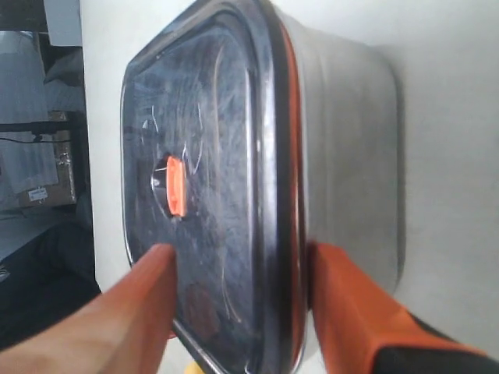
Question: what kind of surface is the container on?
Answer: it's on a plain, pale grey or white surface.

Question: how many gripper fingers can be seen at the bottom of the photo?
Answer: two

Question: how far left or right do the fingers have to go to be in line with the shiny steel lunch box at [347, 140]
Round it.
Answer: It's 0.04 metres right.

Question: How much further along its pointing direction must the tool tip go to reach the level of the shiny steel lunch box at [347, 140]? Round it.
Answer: 0.03 metres in the pointing direction.

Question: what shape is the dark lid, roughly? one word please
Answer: square

